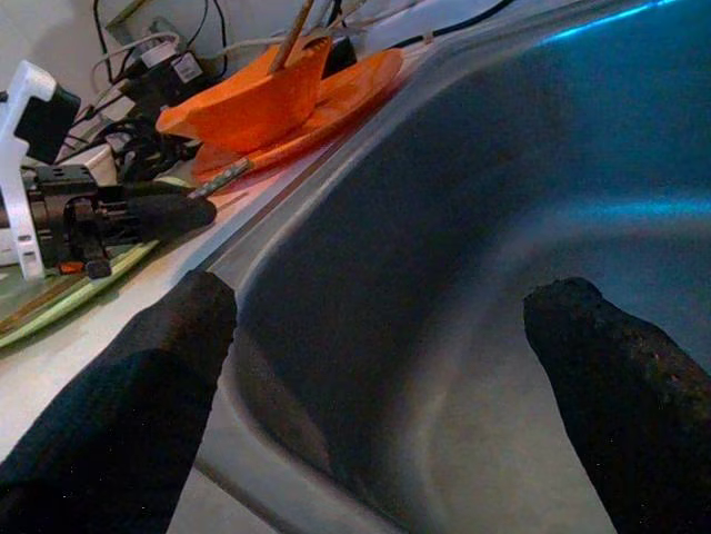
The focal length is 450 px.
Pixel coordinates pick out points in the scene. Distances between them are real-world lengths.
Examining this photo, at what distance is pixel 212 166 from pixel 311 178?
6.63 inches

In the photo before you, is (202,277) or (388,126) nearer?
(202,277)

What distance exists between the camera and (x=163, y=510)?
0.223 ft

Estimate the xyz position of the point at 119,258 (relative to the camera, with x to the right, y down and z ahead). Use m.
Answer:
(-0.150, -0.001, 0.286)

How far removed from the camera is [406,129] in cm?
33.1

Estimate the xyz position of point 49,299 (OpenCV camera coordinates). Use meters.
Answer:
(-0.200, 0.026, 0.294)

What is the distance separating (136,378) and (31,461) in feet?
0.048

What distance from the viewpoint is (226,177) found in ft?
1.048

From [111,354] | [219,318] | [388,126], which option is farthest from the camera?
[388,126]

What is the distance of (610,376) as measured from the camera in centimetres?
7.3

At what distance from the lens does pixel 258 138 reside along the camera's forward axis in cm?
40.3

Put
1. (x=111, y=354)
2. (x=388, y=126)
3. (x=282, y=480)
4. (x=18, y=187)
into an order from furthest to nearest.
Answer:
(x=388, y=126) > (x=18, y=187) > (x=282, y=480) > (x=111, y=354)

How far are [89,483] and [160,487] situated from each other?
1.4cm

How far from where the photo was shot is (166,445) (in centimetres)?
6.9

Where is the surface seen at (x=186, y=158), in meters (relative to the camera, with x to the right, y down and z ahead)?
(-0.212, -0.129, 0.566)

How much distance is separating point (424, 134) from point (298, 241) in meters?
0.144

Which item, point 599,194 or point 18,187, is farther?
point 599,194

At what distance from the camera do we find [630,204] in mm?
360

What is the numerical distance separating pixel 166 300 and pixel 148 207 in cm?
23.0

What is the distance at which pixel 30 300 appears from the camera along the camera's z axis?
0.992 feet

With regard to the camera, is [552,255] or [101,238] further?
[552,255]

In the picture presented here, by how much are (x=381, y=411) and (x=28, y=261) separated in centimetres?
22.6

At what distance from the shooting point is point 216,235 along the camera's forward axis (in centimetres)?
29.2
